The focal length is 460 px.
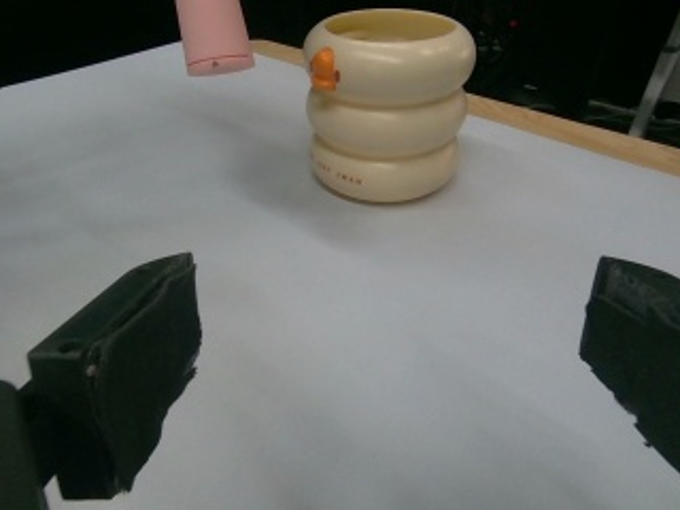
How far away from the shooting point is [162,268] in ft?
0.273

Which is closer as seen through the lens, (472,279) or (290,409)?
(290,409)

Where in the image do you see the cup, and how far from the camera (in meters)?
(387, 109), 0.260 meters

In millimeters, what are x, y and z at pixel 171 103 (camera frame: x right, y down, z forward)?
(-161, -145, 441)

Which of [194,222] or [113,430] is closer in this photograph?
[113,430]

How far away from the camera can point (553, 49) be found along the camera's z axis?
5.602ft

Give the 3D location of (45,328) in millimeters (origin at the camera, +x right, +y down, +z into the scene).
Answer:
(-141, 35, 222)

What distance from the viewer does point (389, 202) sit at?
0.302 m

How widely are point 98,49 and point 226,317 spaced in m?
0.625

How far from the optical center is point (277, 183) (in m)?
0.324

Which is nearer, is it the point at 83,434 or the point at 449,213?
the point at 83,434

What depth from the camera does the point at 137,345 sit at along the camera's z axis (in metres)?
0.070

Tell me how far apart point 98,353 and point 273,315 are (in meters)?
0.166

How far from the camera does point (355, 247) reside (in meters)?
0.268

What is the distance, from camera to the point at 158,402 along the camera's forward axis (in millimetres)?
76

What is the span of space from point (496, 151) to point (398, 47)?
147 mm

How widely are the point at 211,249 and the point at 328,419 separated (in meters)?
0.129

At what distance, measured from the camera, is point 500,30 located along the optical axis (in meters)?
1.729
